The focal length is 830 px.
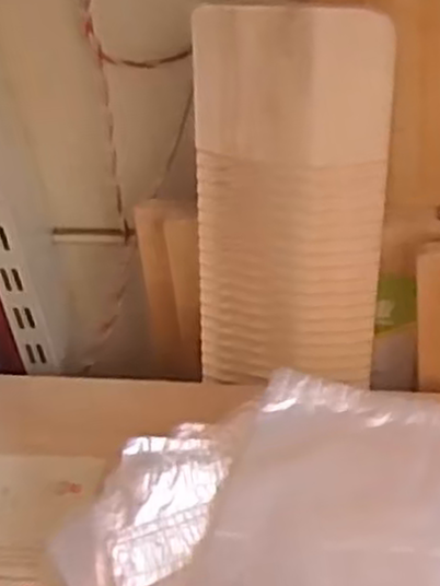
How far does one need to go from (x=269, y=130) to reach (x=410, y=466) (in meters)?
0.279

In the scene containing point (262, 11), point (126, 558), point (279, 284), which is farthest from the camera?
point (279, 284)

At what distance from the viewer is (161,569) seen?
55.8 cm

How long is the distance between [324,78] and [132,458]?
0.318 meters

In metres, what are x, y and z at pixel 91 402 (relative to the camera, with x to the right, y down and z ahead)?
(-0.132, 0.113, 0.881)

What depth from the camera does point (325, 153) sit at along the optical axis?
659 mm

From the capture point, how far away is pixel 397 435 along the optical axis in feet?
1.964

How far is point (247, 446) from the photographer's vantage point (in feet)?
2.008

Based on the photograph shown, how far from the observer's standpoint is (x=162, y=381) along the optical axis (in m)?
0.901

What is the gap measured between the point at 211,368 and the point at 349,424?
0.201 metres

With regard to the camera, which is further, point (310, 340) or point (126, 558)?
point (310, 340)

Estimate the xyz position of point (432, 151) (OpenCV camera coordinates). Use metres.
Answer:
(0.185, -0.123, 0.710)

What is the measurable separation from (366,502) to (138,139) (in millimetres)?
401

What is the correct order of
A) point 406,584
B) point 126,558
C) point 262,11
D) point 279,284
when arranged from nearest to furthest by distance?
point 406,584 → point 126,558 → point 262,11 → point 279,284

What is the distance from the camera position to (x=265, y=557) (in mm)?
536

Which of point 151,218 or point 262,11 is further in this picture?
point 151,218

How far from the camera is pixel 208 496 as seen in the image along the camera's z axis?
0.586 m

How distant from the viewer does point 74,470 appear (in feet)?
2.402

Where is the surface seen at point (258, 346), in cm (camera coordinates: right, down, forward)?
(3.7, 4.8, 76.7)

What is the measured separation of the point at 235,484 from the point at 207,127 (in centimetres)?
28.1

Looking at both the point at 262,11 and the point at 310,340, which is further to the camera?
the point at 310,340

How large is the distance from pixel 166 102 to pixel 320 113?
0.186 metres

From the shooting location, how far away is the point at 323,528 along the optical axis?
0.551 m
